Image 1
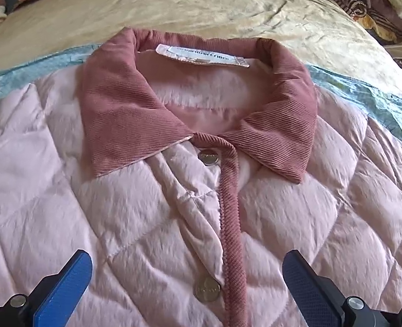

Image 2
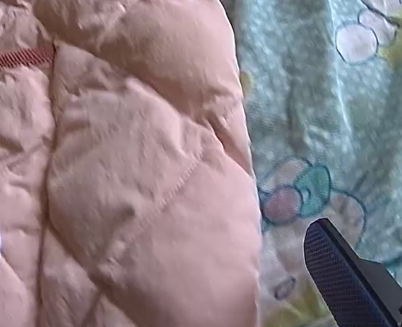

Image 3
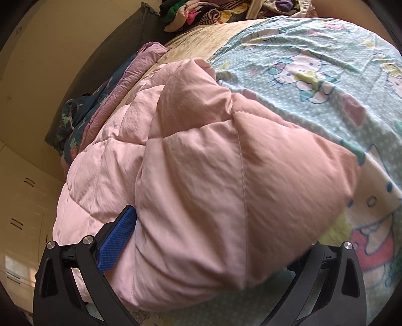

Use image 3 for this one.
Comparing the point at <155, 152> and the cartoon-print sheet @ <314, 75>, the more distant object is the cartoon-print sheet @ <314, 75>.
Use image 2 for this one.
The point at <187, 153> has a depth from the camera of 14 centimetres.
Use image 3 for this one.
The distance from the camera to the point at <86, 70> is 115 centimetres.
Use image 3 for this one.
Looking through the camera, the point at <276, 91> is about 15 centimetres away.
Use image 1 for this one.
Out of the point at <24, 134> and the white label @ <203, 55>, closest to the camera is the point at <24, 134>.
